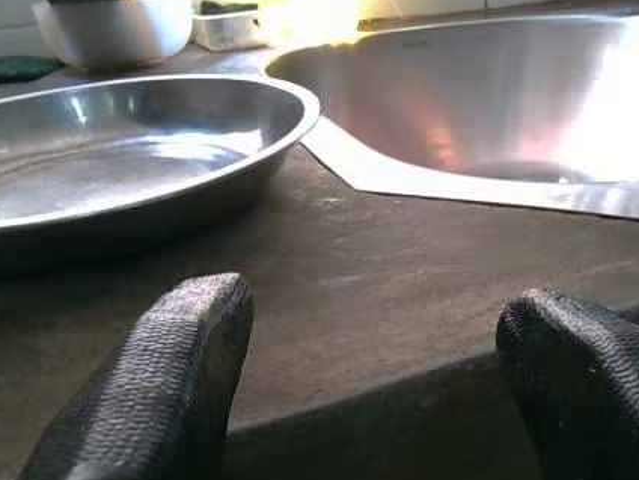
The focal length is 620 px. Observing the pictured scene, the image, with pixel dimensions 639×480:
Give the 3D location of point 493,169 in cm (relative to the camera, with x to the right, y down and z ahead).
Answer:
(20.4, -8.2, 71.7)

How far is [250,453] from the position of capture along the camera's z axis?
5.06 inches

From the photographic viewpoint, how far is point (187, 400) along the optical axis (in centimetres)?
6.7

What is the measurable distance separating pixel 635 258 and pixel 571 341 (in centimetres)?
11.2

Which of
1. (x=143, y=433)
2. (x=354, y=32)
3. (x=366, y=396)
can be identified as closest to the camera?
(x=143, y=433)

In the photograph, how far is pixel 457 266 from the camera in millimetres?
180

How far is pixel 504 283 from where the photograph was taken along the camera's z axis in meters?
0.17

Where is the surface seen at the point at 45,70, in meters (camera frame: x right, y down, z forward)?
(-0.244, -0.151, 0.555)

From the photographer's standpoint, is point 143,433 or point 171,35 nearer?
point 143,433

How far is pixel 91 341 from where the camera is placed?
0.16m

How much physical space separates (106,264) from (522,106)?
613mm

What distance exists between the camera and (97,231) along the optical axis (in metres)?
0.18

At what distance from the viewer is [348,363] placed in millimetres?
143

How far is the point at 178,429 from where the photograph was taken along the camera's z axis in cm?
6.3

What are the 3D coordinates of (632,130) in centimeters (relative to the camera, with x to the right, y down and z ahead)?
(33.4, -11.6, 64.8)

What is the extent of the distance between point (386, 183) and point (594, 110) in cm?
52.5

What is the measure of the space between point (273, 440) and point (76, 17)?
0.48 m

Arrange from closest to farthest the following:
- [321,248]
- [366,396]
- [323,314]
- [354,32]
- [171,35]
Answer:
[366,396], [323,314], [321,248], [171,35], [354,32]

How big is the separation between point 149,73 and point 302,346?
436 millimetres

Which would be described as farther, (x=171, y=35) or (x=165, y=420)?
(x=171, y=35)

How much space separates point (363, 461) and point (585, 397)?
0.255ft

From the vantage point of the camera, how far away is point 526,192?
0.23 meters

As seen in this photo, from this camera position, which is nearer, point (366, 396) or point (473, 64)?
point (366, 396)
